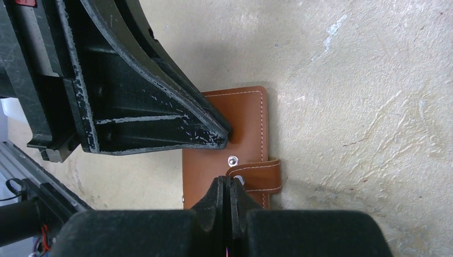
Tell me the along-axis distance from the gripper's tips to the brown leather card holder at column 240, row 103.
approximately 1.8 inches

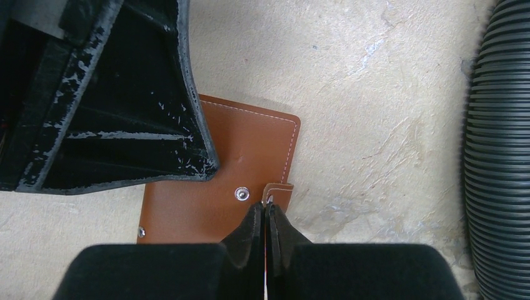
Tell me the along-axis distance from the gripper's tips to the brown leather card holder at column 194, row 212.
approximately 0.2 inches

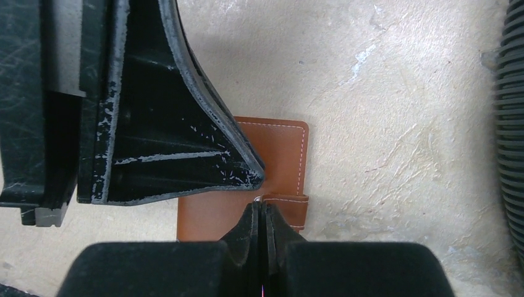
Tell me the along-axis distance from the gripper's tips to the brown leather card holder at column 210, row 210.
approximately 0.5 inches

